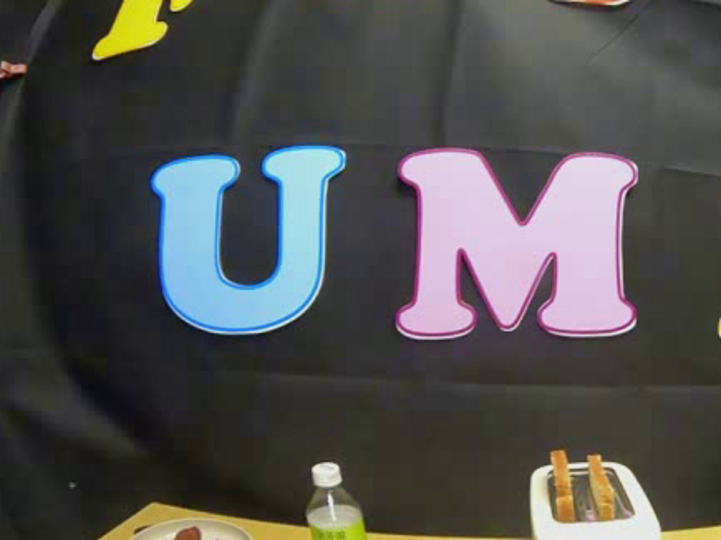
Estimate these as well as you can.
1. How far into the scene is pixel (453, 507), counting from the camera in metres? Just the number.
0.748
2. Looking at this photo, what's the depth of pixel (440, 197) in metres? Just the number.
0.780
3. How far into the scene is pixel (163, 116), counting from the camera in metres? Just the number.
0.899
